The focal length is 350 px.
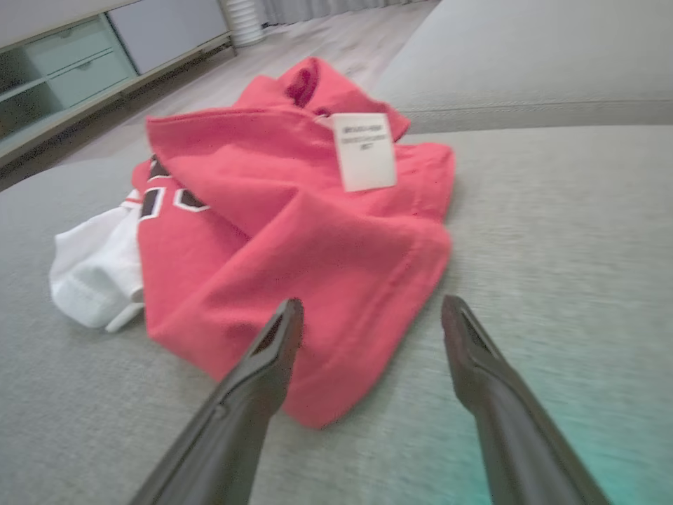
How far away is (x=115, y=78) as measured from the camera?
1968mm

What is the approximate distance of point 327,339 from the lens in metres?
0.11

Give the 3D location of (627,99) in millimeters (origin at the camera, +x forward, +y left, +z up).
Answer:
(332, -295, 157)

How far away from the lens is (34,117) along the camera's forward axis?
186.8cm

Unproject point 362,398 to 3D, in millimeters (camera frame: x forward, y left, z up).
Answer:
(113, -9, -49)

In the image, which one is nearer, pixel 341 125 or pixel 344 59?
pixel 341 125

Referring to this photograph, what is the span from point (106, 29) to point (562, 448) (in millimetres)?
2494

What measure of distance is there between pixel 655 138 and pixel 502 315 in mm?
187

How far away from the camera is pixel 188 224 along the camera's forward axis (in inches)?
6.20

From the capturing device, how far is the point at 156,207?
167mm

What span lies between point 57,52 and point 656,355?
7.695 ft

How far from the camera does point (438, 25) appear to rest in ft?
1.99

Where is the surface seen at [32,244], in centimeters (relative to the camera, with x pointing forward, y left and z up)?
(27.5, 23.0, 0.6)

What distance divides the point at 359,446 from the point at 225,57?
323.1 centimetres

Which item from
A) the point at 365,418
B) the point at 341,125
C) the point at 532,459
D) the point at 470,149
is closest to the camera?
the point at 532,459

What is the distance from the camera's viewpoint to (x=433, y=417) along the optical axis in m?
0.10

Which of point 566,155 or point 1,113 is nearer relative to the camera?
point 566,155

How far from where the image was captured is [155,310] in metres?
0.13

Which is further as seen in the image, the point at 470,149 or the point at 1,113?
the point at 1,113

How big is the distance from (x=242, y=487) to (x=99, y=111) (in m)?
2.80

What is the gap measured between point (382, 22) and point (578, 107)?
265.8 cm

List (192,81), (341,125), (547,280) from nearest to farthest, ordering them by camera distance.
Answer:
(547,280), (341,125), (192,81)

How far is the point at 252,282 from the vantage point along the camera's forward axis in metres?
0.11
